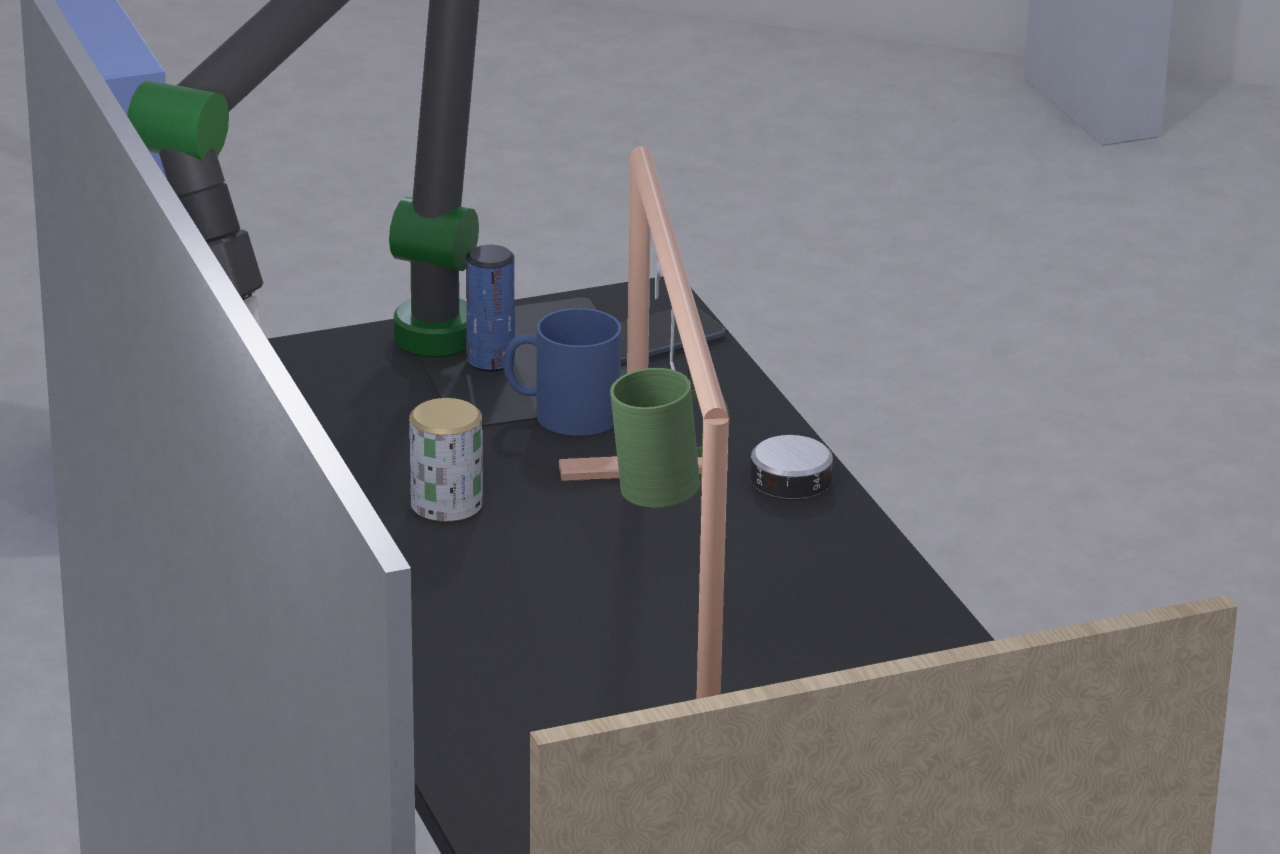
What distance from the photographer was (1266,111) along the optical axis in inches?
270.83

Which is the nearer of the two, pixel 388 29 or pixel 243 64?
pixel 243 64

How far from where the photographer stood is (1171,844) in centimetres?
328.5

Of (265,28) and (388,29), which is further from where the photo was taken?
(388,29)

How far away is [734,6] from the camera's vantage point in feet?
23.64

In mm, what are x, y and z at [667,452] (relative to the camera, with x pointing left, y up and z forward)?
(-25, -24, 3447)

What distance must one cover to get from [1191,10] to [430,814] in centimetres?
393.9

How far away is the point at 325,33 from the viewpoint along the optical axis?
23.412 feet

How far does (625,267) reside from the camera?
627.7 centimetres

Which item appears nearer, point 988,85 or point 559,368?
point 559,368

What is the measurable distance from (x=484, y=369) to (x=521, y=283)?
2.11m

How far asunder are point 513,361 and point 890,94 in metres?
2.91

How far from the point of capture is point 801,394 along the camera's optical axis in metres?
5.89

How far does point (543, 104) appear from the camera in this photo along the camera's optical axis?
6.86m

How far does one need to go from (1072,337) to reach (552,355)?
2264 millimetres

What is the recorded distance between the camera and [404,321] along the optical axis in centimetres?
414.6

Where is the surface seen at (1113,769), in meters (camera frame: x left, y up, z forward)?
(-0.408, -0.295, 3.219)

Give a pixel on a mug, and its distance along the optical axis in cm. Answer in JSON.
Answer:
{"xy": [656, 437], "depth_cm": 343.7}
